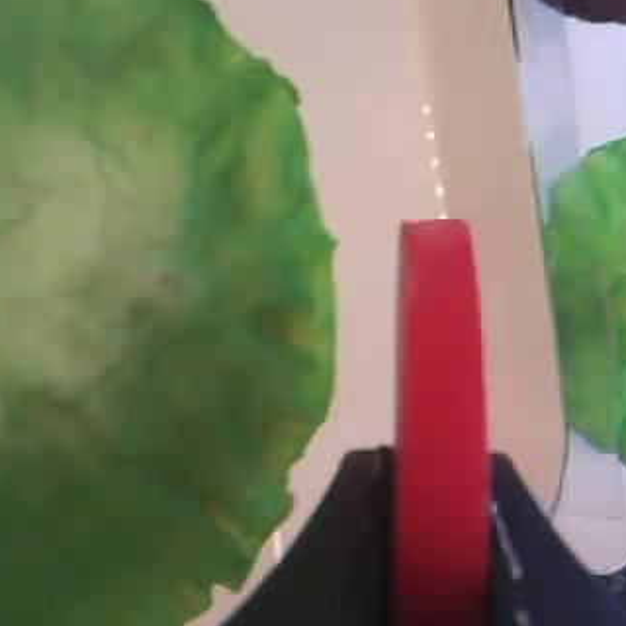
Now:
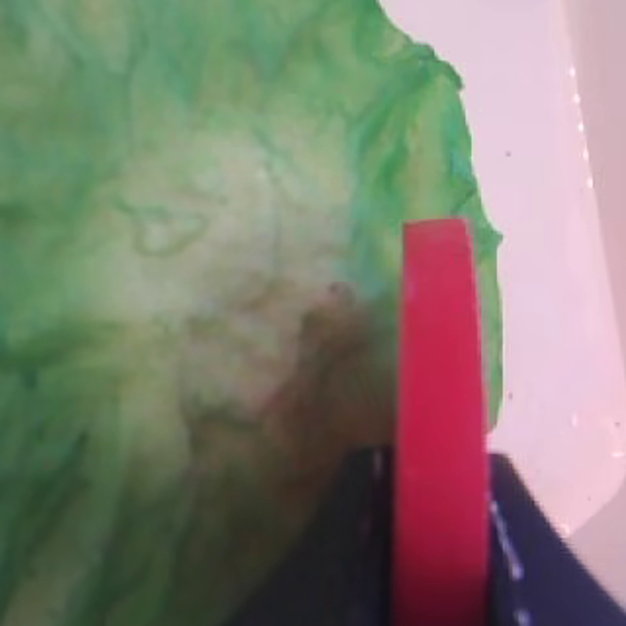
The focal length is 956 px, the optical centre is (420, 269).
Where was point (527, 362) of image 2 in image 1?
[372, 368]
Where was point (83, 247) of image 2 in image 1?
out of view
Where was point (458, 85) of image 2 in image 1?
[296, 99]
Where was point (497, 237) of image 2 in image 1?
[333, 242]
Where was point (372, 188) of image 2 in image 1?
[207, 190]
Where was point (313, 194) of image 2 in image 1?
[145, 191]
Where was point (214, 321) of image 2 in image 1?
[36, 305]
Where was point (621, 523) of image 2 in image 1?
hidden
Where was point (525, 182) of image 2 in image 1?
[375, 197]
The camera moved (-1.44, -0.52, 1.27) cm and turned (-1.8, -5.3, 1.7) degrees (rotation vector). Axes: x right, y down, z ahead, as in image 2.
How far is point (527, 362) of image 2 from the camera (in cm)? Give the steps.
In image 1: (372, 368)
Lens distortion: small
Without the rotation = (372, 368) rotated by (1.8, 5.3, -1.7) degrees = (463, 338)
Parallax in x = 463 - 527 = -64 px
Pixels from centre = 463 - 420 = 43 px
Depth = (focal length * move right - pixels from centre * move ahead) / parallax = (956 * (-1.44) - 43 * 1.27) / (-64) = (-1376.64 - 54.61) / (-64) = -1431.25 / (-64) = 22.4 cm
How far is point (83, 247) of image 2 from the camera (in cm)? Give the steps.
In image 1: out of view, so can't triangulate
Estimated depth: about 12.2 cm
